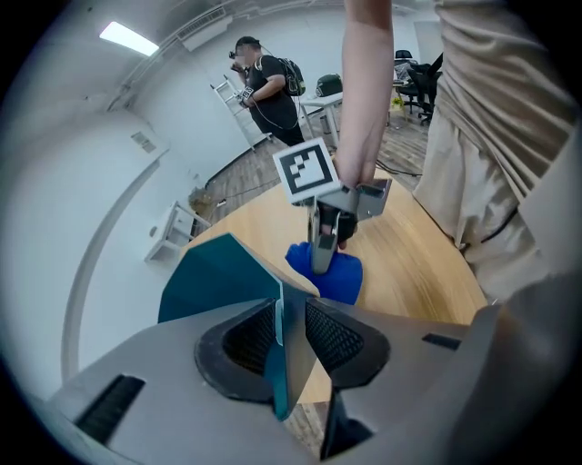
the point at 262,202 camera range - 66.2 cm
the point at 321,179 observed depth - 15.2 cm
depth difference (the point at 401,125 farther than the point at 382,301) - 136.8 cm
3D dist the point at 185,165 to the point at 349,262 - 441.7 cm
the point at 185,165 camera depth - 292.6 cm
Distance (the point at 356,275, the point at 382,301) - 17.4 cm
